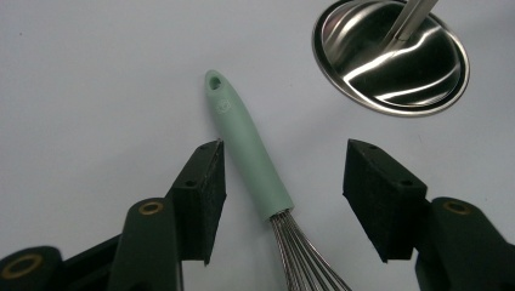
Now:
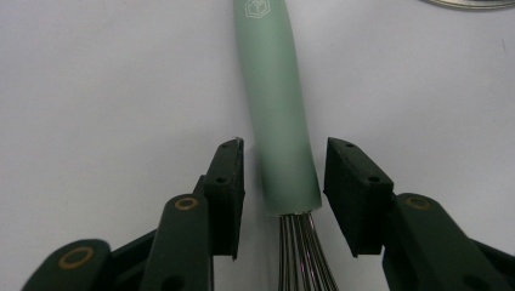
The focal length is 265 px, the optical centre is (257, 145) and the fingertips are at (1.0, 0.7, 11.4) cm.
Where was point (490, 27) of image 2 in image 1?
[408, 126]
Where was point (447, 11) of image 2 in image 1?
[377, 113]
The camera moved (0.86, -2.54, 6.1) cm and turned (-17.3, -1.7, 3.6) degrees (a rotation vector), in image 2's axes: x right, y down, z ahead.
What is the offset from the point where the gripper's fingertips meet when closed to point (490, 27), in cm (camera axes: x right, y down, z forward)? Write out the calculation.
Same point in image 1: (408, 126)
Lens distortion: small
Corrected for the turn = (408, 126) rotated by (17.3, 1.7, -3.6) degrees = (427, 29)
Disparity in x = 427 - 490 = -63 px
Pixels from centre = 427 - 257 = 170 px
Depth = (focal length * move right - pixels from centre * move ahead) / disparity = (265 * 0.86 - 170 * 6.1) / (-63) = (227.9 - 1037) / (-63) = -809.1 / (-63) = 12.8 cm
Right of the camera = (x - centre x) * depth / focal length = (490 - 257) * 12.8 / 265 = 11.3 cm
Down from the camera = (y - centre y) * depth / focal length = (27 - 145) * 12.8 / 265 = -5.7 cm
From the fingertips = (right, down, depth) - fingertips = (11.3, -5.7, 12.8) - (1.0, 0.7, 11.4) = (10.3, -6.4, 1.4) cm
If I closed now, would that point be between the fingertips? no
